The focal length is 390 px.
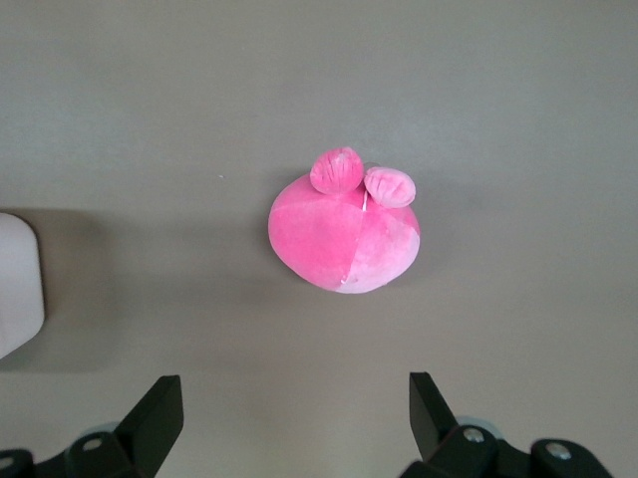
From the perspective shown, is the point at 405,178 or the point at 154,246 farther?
the point at 154,246

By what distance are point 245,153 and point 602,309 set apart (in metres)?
0.577

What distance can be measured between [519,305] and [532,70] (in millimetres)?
335

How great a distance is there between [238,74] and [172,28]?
0.350ft

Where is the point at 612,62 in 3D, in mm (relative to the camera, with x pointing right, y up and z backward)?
(394, 242, -518)

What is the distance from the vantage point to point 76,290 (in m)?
0.583

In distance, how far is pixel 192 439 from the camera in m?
0.620

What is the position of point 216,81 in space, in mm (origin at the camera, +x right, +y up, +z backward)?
(-145, 221, -531)

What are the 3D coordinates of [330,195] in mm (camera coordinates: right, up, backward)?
(10, 48, -416)

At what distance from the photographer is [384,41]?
0.519 metres

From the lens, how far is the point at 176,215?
56.2 centimetres

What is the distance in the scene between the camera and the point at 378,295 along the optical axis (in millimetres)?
577

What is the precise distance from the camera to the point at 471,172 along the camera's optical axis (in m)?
0.546

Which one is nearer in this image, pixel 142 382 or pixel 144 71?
pixel 144 71

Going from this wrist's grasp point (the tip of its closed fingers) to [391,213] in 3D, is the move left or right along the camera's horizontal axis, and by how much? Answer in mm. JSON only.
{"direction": "right", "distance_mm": 87}

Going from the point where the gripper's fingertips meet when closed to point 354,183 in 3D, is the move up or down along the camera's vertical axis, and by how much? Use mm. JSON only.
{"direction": "up", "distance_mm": 119}

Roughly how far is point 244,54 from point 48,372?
574 millimetres

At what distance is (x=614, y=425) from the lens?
1.983ft

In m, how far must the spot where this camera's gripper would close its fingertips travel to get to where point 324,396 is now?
0.480

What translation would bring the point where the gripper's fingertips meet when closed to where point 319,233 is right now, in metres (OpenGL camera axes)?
(0.009, 0.068, -0.265)

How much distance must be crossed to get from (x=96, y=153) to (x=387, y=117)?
1.369 ft

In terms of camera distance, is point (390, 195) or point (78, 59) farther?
point (78, 59)

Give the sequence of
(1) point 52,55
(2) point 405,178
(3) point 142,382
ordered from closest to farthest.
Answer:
(2) point 405,178, (1) point 52,55, (3) point 142,382

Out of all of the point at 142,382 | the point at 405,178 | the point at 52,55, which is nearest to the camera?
the point at 405,178

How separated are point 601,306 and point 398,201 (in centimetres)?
41.1

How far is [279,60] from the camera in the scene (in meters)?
0.525

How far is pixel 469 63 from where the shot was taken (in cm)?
52.2
